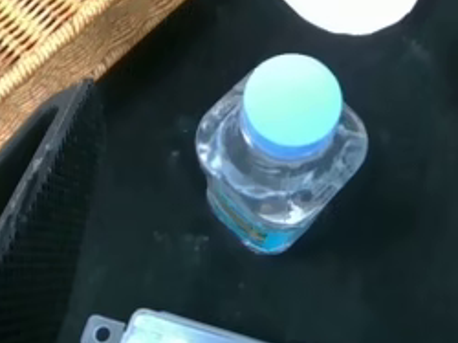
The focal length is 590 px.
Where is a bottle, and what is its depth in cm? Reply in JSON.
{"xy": [281, 142], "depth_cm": 18.3}
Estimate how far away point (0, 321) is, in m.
0.078
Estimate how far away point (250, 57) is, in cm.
36.7
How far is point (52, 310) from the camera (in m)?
0.095
